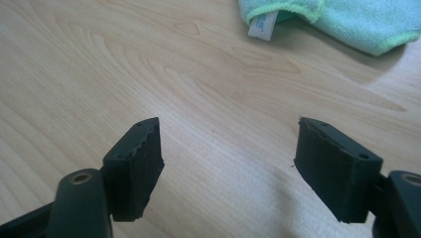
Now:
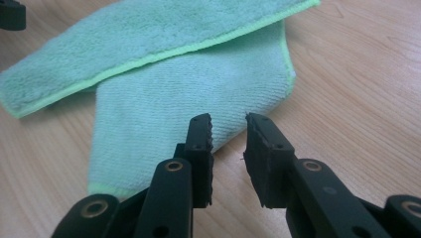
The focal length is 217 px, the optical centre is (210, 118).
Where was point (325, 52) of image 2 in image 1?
[179, 67]
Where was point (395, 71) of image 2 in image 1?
[233, 77]
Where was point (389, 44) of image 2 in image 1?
[232, 53]
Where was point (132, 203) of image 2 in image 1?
on the gripper
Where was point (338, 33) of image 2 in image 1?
[193, 48]
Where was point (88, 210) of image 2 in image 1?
on the gripper
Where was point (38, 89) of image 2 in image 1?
out of view
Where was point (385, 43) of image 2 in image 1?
[230, 53]
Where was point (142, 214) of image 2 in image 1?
on the gripper
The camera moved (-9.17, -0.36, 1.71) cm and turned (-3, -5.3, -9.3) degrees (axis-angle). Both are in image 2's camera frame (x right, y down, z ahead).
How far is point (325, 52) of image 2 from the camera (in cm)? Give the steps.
Match in image 1: (179, 67)
Lens distortion: small
With the camera's turn undone = (179, 67) rotated by (3, 5.3, 9.3) degrees = (208, 53)
Parallax in x = 208 - 325 = -117 px
Pixels from centre = 208 - 210 = -2 px
Depth = (focal length × move right - pixels from centre × move ahead) / parallax = (217 × (-9.17) - (-2) × 1.71) / (-117) = (-1989.89 - (-3.42)) / (-117) = -1986.47 / (-117) = 17.0 cm
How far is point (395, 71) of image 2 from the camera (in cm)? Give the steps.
Match in image 1: (233, 77)
Lens distortion: small
With the camera's turn undone = (233, 77) rotated by (3, 5.3, 9.3) degrees = (261, 70)
Parallax in x = 261 - 395 = -134 px
Pixels from centre = 261 - 210 = 51 px
Depth = (focal length × move right - pixels from centre × move ahead) / parallax = (217 × (-9.17) - 51 × 1.71) / (-134) = (-1989.89 - 87.21) / (-134) = -2077.1 / (-134) = 15.5 cm
